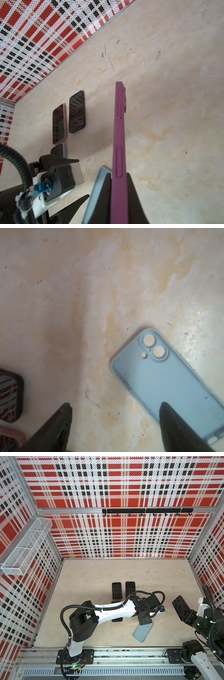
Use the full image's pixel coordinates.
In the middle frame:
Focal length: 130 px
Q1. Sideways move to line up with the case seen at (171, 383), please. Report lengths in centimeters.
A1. 7.1 cm right

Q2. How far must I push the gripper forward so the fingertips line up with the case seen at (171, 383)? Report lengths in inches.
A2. 2.1 in

